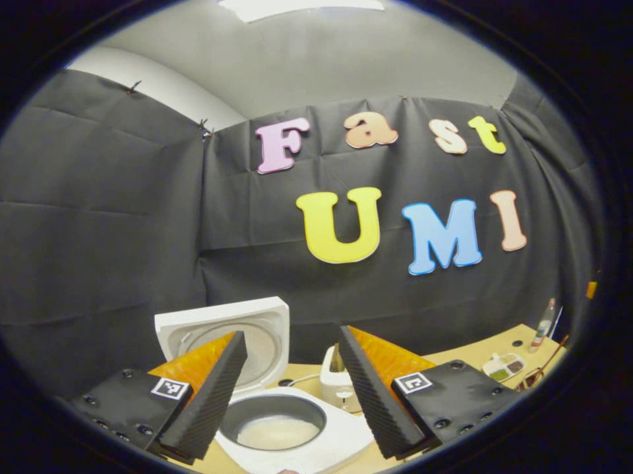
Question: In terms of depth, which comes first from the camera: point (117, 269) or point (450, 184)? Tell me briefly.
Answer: Closer: point (117, 269)

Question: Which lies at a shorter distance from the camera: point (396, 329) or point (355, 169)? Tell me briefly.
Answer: Point (396, 329), it seems.

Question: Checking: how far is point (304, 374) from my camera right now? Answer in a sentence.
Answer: It's roughly 67.9 centimetres from the lens.

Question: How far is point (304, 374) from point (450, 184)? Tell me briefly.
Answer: Looks like 110.0 centimetres.

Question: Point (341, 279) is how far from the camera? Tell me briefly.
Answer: 83.7 centimetres from the camera.

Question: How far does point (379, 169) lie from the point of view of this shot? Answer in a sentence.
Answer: I'd estimate 86.9 centimetres.

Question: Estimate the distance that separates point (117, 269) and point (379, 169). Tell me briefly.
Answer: About 118.4 centimetres.

